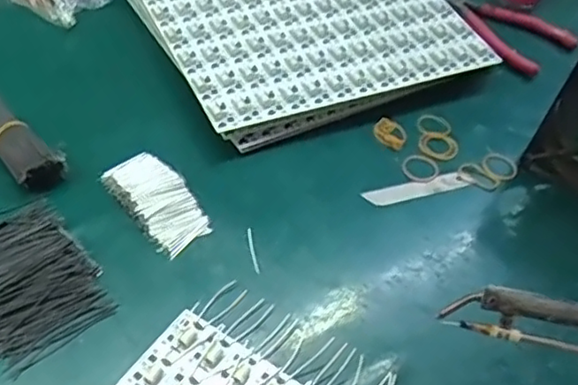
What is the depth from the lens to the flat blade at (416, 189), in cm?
54.4
